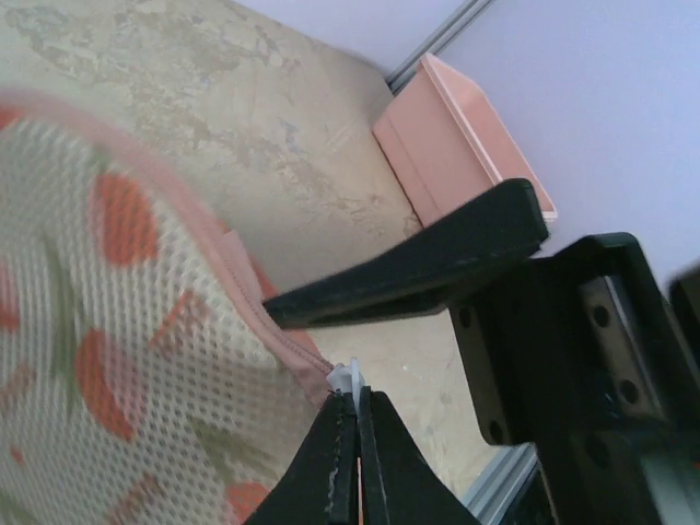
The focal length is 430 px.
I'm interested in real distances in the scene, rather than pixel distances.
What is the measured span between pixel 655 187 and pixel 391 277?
2.489ft

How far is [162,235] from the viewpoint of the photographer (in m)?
0.126

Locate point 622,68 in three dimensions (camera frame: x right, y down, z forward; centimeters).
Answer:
(44.7, -32.2, 69.5)

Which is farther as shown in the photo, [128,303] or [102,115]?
[102,115]

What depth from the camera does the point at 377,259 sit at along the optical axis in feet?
0.372

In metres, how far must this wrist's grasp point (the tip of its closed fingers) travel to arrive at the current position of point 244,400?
0.039

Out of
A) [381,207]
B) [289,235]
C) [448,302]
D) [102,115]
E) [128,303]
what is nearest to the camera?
[128,303]

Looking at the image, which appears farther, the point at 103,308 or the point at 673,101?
the point at 673,101

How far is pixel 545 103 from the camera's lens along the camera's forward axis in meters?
0.773

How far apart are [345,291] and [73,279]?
0.089m

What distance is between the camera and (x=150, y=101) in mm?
404

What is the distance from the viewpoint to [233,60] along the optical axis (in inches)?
21.06

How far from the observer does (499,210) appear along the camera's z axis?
114mm

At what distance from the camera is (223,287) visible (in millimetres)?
121

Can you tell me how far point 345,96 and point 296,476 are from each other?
0.719 meters

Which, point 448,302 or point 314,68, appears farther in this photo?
point 314,68

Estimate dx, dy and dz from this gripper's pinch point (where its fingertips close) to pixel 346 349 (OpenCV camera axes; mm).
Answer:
(-7, 51, 328)

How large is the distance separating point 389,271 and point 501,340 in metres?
0.064

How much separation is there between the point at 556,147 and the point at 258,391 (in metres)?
0.801

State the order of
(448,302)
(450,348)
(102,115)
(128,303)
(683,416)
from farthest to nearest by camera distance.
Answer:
(450,348), (102,115), (448,302), (128,303), (683,416)

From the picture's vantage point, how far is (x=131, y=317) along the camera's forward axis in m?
0.128

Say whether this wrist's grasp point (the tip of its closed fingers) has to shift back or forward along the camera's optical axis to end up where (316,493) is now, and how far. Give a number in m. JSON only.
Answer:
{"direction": "back", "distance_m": 0.038}

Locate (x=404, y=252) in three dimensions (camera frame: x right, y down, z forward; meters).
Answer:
(0.014, -0.003, 0.113)

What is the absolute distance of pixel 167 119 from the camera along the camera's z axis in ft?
1.340

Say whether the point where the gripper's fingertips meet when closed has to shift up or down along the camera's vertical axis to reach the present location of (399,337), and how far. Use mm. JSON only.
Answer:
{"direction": "down", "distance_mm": 51}

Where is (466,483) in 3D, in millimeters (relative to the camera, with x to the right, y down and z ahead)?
(123, 235, 453)

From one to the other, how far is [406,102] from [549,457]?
1.969ft
